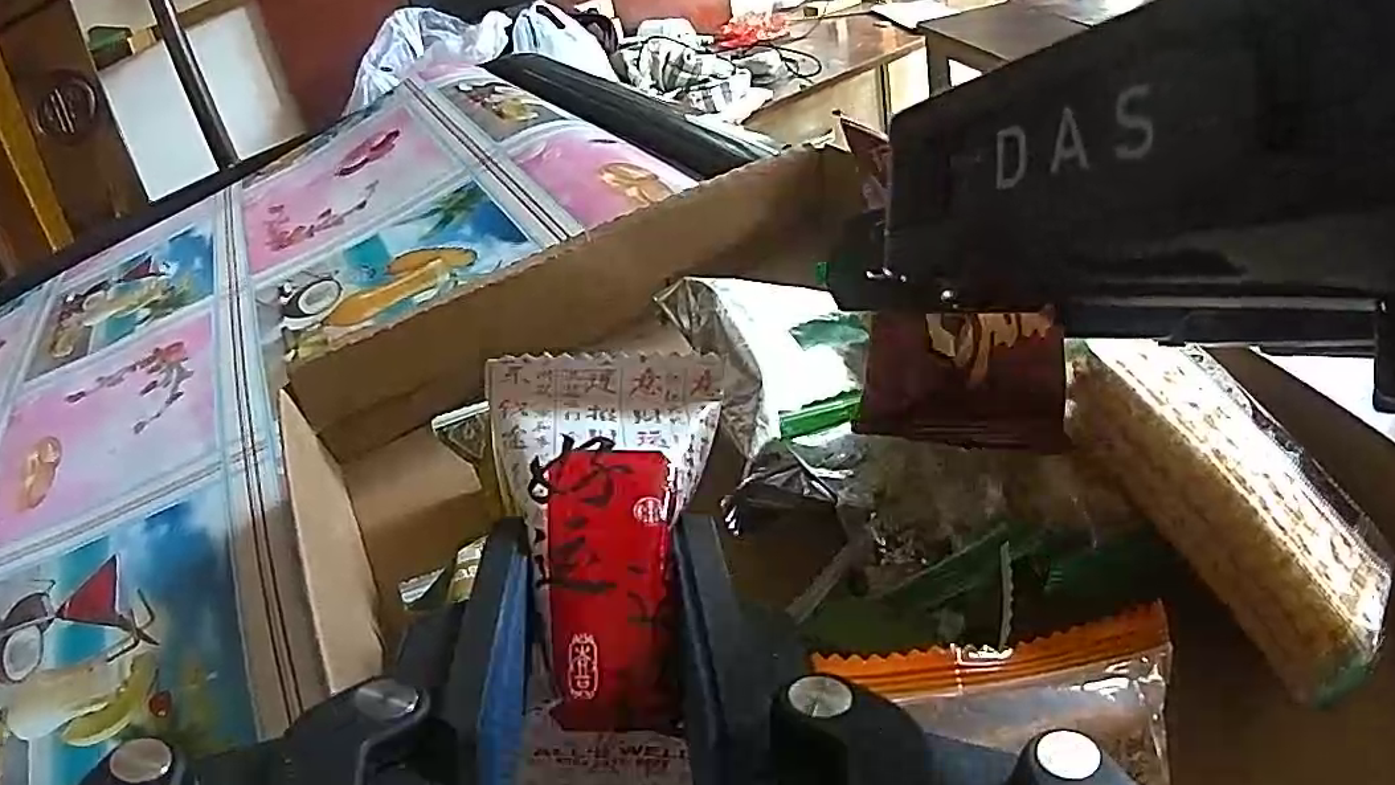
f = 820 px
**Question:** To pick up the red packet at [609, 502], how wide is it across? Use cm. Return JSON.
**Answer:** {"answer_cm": 1.6}

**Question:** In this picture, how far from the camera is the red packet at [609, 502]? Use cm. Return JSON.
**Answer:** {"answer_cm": 11.3}

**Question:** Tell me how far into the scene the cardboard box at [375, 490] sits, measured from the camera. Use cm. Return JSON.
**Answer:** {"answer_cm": 24.0}

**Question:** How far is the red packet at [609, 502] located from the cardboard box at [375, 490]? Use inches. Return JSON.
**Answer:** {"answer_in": 5.8}

